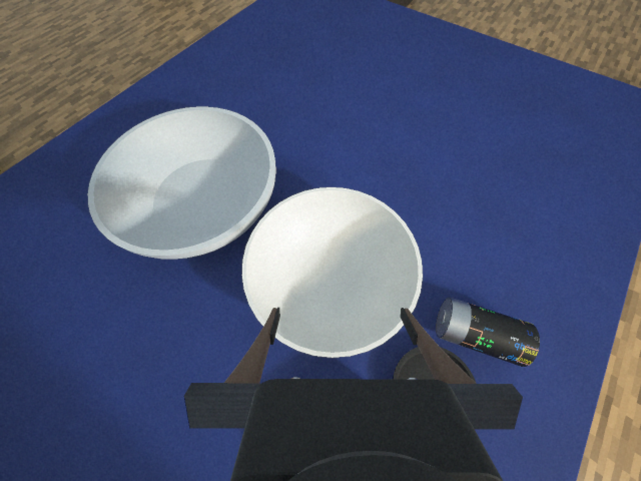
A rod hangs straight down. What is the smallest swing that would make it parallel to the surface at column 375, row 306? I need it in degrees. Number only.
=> 51
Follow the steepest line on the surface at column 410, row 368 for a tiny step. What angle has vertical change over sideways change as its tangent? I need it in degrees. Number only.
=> 1
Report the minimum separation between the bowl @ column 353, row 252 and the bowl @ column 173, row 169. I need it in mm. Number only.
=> 7
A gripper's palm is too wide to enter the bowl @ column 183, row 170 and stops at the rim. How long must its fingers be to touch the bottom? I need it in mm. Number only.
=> 40
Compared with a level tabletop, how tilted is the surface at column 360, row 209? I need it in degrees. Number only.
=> 63
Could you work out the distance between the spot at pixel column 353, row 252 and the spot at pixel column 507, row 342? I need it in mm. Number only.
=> 133
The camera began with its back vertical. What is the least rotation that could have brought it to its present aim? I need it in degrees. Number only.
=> 65
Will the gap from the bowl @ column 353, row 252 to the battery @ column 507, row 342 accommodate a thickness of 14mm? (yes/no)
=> Yes
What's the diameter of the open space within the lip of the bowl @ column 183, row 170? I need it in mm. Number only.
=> 154
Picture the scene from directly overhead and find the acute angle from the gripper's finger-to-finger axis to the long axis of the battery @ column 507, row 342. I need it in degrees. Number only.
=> 19
